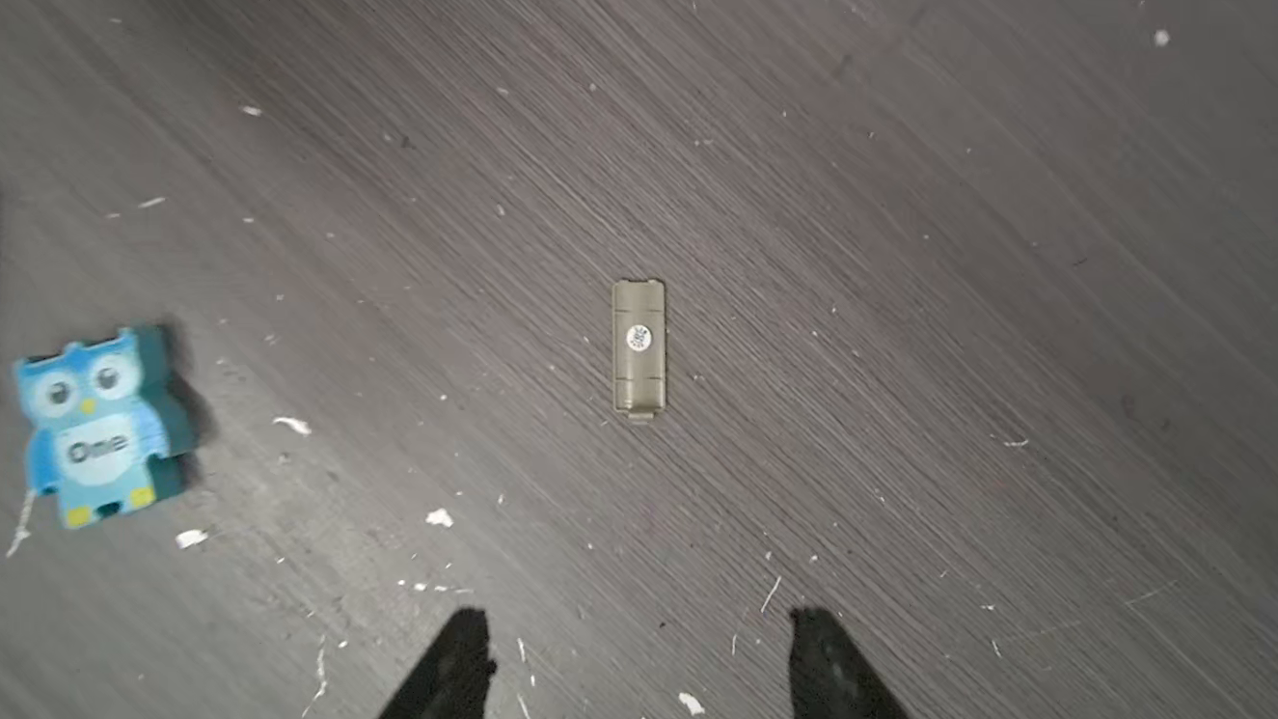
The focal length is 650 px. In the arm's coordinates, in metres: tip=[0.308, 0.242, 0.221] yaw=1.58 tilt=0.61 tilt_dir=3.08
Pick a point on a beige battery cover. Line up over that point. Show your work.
Beige battery cover: at (639, 347)
Spot straight below the gripper: (616, 454)
Gap right in the picture ≈ 0.010 m
Gap up in the picture ≈ 0.045 m
Picture right, in the arm's axes = (cos(yaw), sin(yaw)) = (cos(1.58), sin(1.58)) = (-0.009, 1.000)
Picture up, in the arm's axes = (-sin(yaw), cos(yaw)) = (-1.000, -0.009)
Move = gap right × picture right + gap up × picture up = 0.010 × (-0.009, 1.000) + 0.045 × (-1.000, -0.009) = (-0.045, 0.010) m
Goal = tip + move = (0.308, 0.242) + (-0.045, 0.010) = (0.263, 0.252) m
Length of the move = √((-0.045)² + 0.010²) = 0.046 m
Lined up to begin with (within 0.02 m)? 0.046 ≥ 0.02, so no
